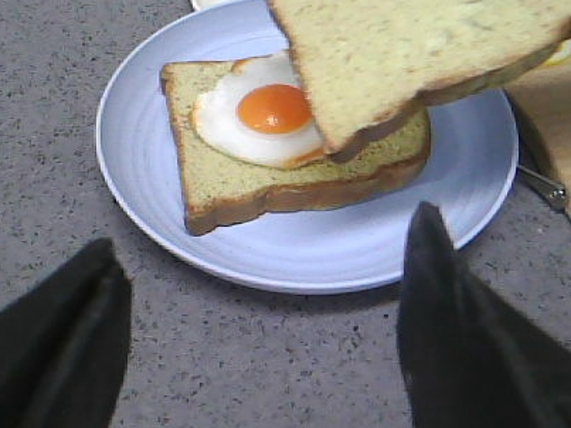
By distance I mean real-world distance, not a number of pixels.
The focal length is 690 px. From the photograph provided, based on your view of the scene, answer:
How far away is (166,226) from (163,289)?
0.032 m

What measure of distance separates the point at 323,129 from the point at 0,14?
321 millimetres

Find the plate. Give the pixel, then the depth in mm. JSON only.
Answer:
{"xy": [250, 252], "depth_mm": 348}

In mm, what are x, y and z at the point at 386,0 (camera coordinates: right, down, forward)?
(40, -83, 266)

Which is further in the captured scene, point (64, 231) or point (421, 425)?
point (64, 231)

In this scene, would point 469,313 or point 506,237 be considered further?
point 506,237

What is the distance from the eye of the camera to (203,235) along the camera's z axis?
1.160ft

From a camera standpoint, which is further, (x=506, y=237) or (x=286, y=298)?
(x=506, y=237)

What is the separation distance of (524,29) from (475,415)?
195 mm

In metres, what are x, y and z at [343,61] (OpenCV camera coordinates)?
(0.023, -0.059, 0.265)

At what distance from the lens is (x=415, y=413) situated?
0.111 meters

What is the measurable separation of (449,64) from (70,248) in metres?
0.210

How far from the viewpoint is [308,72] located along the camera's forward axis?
0.880ft

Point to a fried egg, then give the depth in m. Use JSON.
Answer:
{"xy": [269, 109], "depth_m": 0.368}

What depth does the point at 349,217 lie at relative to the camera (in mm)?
367

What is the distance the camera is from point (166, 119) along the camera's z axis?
405 mm

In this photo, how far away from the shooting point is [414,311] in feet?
0.373

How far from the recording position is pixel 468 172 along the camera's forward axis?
0.380 m

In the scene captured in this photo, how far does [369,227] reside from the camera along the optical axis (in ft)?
1.190
